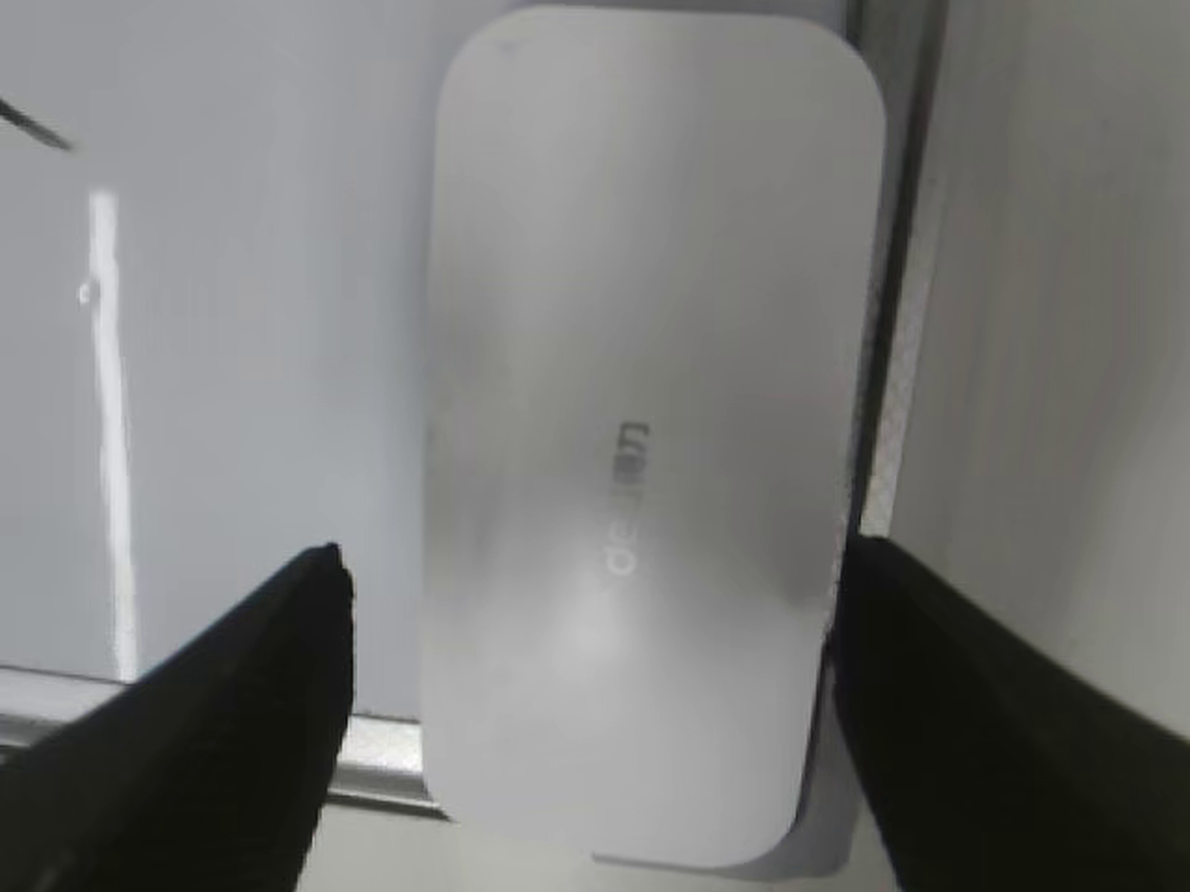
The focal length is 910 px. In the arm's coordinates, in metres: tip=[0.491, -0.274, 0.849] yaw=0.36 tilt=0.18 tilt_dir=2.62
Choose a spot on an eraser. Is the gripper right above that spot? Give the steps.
Eraser: at (653, 426)
Spot straight below the gripper: (602, 545)
Gap right in the picture ≈ 0.007 m
Gap up in the picture ≈ 0.019 m
Picture right, in the arm's axes = (cos(yaw), sin(yaw)) = (cos(0.36), sin(0.36)) = (0.936, 0.352)
Picture up, in the arm's axes = (-sin(yaw), cos(yaw)) = (-0.352, 0.936)
Move = gap right × picture right + gap up × picture up = 0.007 × (0.936, 0.352) + 0.019 × (-0.352, 0.936) = (0.000, 0.020) m
New position = tip + move = (0.491, -0.274) + (0.000, 0.020) = (0.491, -0.254) m
Length of the move = √(0.000² + 0.020²) = 0.02000 m
Lined up (within 0.02 m)? 0.02000 ≥ 0.02, so no
